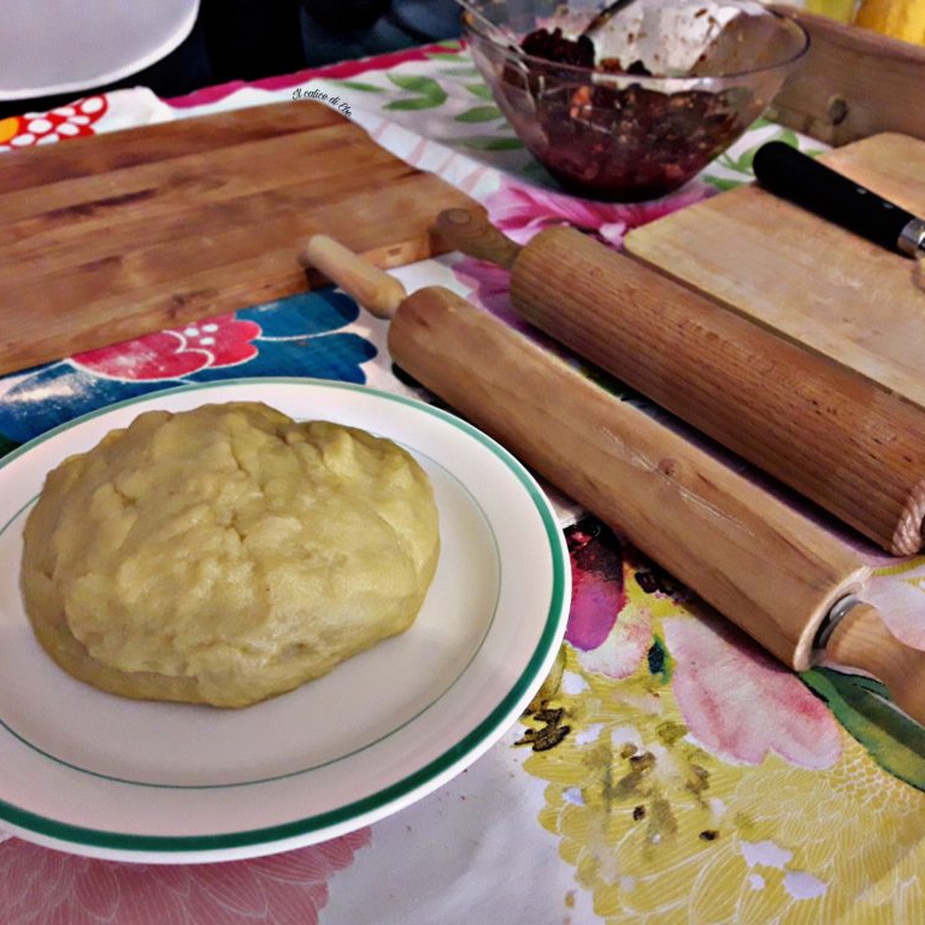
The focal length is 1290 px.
### Which is nearer to the camera, would you say: the ball of dough or the rolling pin handle at (354,275)? Reply in plain English.
Looks like the ball of dough.

### Which is nearer to the camera, would you say: pixel (555,436) or the grater handle at (837,198)? Reply in plain English.
Looks like pixel (555,436).

### Which is nearer to the camera, would you say: pixel (48,720) or pixel (494,3)? Reply in plain English.
Looks like pixel (48,720).

### Depth reading at pixel (452,526)? Reply in plain English.
Depth: 0.502 meters.

### Pixel (555,436) and the ball of dough at (224,554): distance? Reply in plain English.
About 0.158 meters.

